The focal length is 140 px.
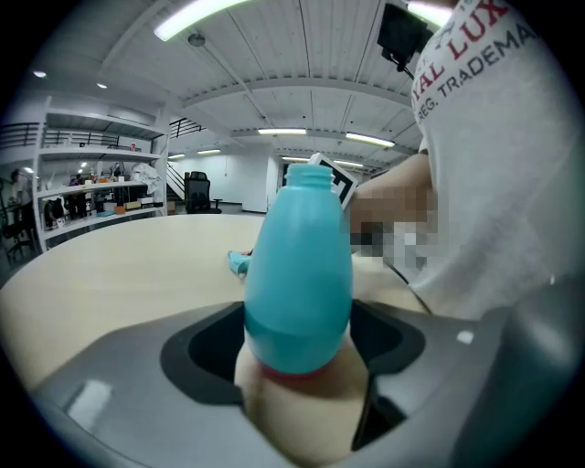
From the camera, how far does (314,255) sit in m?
0.095

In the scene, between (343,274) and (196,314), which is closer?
(196,314)

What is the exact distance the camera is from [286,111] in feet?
8.356

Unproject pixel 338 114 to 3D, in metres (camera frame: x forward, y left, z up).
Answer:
(2.457, -0.979, 2.715)

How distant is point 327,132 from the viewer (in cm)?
334.6

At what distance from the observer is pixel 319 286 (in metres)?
0.095

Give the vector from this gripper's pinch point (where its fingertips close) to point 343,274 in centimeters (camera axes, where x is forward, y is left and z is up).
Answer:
(-1.3, -2.7, 2.4)

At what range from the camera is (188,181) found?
1.962 m

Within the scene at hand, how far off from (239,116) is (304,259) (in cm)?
432.5

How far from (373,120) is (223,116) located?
145.14 inches

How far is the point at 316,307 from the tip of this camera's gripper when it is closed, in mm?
29

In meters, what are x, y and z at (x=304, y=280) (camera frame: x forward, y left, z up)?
(0.090, -0.006, -0.031)

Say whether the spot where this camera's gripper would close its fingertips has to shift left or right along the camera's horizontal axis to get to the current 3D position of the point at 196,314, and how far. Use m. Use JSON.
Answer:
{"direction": "left", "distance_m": 0.066}

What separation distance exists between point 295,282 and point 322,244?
1.26 inches

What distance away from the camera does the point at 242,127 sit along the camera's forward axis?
338.9 centimetres

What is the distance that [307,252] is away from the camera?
9.5 centimetres

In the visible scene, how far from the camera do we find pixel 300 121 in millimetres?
2965

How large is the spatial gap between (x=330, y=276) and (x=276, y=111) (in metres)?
3.852

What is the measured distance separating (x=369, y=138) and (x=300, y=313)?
3835 mm

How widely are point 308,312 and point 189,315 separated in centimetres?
7.2

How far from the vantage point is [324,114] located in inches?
100.77

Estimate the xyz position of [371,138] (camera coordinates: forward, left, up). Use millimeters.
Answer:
(2592, -1779, 2248)
